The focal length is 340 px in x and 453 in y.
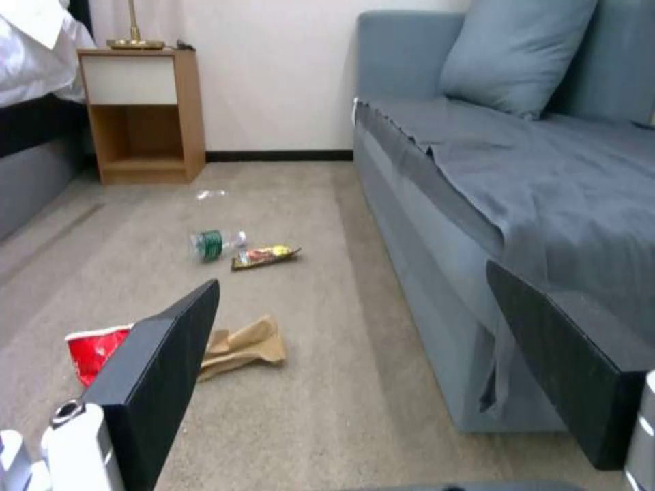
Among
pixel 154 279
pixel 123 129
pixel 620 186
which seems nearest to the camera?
pixel 620 186

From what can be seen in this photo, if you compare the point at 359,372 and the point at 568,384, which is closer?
the point at 568,384

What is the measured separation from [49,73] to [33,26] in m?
0.13

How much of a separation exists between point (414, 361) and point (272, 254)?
19.26 inches

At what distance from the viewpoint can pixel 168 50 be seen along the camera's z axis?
4.537 ft

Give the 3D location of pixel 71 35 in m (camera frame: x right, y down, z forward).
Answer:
(-1.106, -0.673, 1.443)

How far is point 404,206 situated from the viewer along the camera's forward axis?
0.77m

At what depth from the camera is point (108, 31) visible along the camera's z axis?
1.64 m

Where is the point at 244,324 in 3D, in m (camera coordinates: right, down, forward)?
(-0.193, 0.144, 0.785)

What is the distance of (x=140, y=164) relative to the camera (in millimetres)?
1559

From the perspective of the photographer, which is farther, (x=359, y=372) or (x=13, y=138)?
(x=13, y=138)

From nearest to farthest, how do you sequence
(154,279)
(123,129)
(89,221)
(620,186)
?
(620,186), (154,279), (89,221), (123,129)

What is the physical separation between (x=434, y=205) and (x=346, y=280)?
38.8cm

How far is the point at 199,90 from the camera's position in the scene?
5.677 feet

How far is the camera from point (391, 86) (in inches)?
64.54

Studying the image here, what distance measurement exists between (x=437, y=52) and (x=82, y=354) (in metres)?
1.62

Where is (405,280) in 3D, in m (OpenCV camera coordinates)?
(0.185, 0.069, 0.798)

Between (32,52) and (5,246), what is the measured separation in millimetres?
508

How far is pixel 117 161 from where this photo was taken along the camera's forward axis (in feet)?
5.13

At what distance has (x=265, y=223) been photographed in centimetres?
123.5

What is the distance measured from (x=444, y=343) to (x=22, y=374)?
0.81m

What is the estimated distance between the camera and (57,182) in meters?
1.39
